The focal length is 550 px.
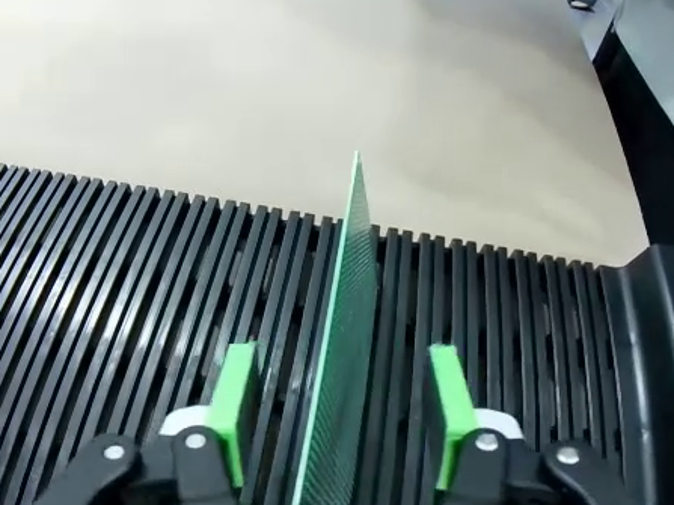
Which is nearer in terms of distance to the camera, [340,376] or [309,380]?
[340,376]

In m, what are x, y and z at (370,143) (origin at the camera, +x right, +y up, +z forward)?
(0.020, 0.066, 0.323)

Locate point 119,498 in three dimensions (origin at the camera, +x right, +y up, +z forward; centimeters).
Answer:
(-3.7, -4.3, 8.2)

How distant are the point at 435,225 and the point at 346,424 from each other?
0.476 ft

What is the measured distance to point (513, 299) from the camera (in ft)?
0.794

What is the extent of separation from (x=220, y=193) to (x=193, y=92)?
3.75 inches

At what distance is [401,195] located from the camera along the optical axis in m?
0.300

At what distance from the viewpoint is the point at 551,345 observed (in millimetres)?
228

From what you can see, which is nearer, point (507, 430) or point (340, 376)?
point (507, 430)

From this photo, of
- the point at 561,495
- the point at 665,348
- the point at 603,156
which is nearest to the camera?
the point at 561,495

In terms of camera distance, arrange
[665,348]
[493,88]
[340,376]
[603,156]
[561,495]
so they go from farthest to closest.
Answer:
[493,88] > [603,156] > [665,348] > [340,376] > [561,495]

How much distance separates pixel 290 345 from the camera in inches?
8.74

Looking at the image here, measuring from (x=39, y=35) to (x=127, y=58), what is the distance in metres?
0.101

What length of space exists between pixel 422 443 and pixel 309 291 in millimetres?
80

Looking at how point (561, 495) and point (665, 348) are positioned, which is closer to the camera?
point (561, 495)

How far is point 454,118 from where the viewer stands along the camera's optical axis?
0.346 metres

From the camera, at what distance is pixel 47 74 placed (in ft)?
1.124

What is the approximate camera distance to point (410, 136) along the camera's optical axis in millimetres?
331

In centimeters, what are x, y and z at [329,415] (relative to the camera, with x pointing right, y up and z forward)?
(-0.2, -4.5, 14.5)

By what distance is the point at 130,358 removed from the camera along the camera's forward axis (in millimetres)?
212

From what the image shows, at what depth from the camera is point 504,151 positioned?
0.332 metres

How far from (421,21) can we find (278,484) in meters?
0.376
